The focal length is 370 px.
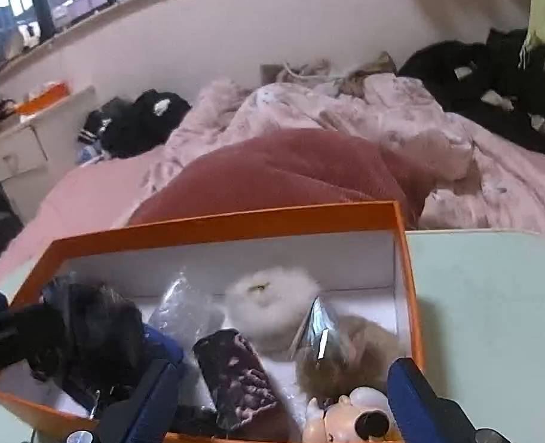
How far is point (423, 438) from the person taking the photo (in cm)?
7.4

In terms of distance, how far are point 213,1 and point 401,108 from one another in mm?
790

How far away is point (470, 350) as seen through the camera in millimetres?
174

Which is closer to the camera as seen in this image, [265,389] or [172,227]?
[265,389]

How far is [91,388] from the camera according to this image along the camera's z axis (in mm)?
150

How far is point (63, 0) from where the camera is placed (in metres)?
1.28

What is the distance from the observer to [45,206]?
1.09 m

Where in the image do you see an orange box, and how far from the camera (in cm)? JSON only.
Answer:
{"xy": [222, 225], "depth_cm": 21.3}

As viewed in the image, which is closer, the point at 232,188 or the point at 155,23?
the point at 232,188

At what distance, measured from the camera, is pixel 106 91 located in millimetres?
1402

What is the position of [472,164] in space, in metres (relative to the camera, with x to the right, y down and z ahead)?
(0.386, -0.122, 0.641)

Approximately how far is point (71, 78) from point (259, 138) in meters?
1.43

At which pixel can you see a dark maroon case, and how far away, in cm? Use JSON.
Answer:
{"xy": [240, 384], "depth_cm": 14.9}

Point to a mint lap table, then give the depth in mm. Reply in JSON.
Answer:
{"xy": [509, 318], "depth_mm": 181}

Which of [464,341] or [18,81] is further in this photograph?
[18,81]

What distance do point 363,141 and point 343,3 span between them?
95.8 cm

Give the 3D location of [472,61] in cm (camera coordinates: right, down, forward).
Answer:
(65.1, -55.4, 102.5)

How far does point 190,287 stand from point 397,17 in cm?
122.3

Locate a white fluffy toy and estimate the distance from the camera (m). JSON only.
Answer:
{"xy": [267, 297], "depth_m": 0.203}

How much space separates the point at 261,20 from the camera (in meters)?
1.17

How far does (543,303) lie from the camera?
181mm
